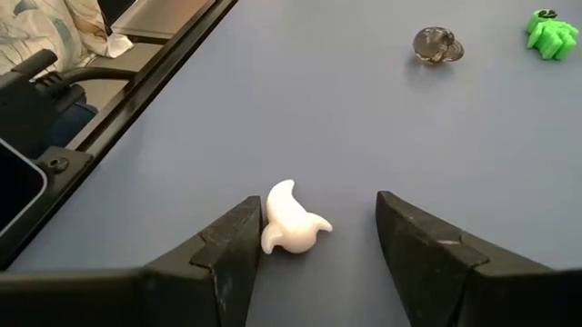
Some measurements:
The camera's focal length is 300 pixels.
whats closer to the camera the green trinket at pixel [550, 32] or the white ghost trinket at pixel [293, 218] The white ghost trinket is closer.
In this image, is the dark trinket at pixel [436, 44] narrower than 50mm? Yes.
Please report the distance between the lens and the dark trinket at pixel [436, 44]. That's 155mm.
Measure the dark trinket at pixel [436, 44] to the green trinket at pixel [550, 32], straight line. Around 63mm, point to point.
